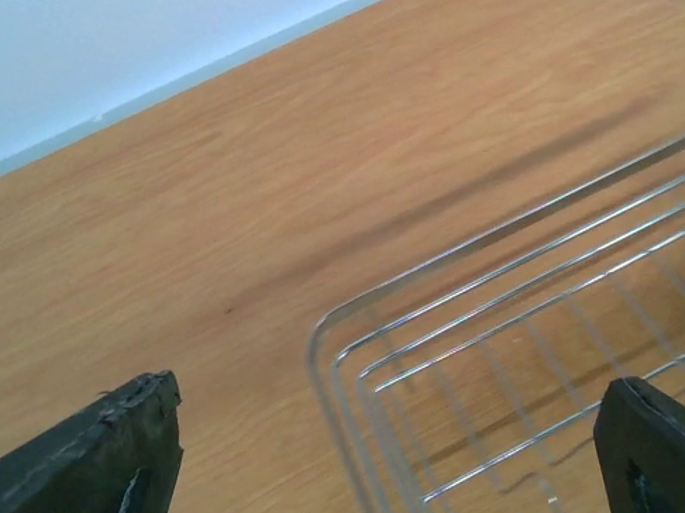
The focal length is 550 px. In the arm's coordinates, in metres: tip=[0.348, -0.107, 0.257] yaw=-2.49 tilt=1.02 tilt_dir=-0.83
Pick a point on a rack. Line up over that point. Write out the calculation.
Rack: pixel (463, 374)
Spot straight below the gripper: (447, 508)
Gap right in the picture: about 0.013 m
Gap up in the picture: about 0.074 m
Picture right, in the arm's axes = (cos(yaw), sin(yaw)) = (cos(-2.49), sin(-2.49)) = (-0.795, -0.606)
Picture up, in the arm's axes = (-sin(yaw), cos(yaw)) = (0.606, -0.795)
Move = gap right * picture right + gap up * picture up = 0.013 * (-0.795, -0.606) + 0.074 * (0.606, -0.795) = (0.035, -0.067) m
Target = tip + move = (0.348, -0.107) + (0.035, -0.067) = (0.383, -0.174) m
Length of the move = sqrt(0.035^2 + (-0.067)^2) = 0.076 m
Already lined up (within 0.02 m)? 0.076 >= 0.02, so no
